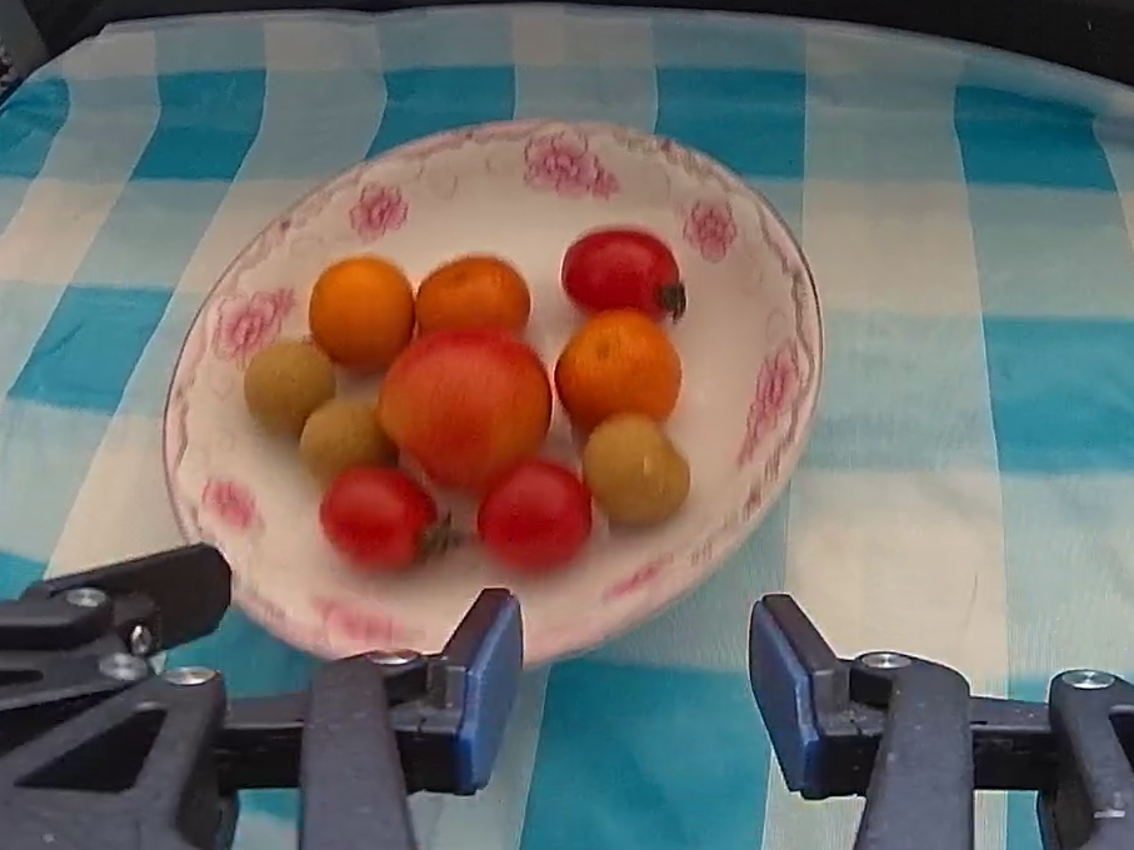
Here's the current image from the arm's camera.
Which edge of the image, right or left, should be trimmed inward to remove the larger orange-red fruit @ (468,401) while keeping the yellow-green fruit @ (640,480)?
Left.
Looking at the front of a transparency of this image, is the yellow-green fruit @ (640,480) on the right or left of the larger orange-red fruit @ (468,401)?
Right.
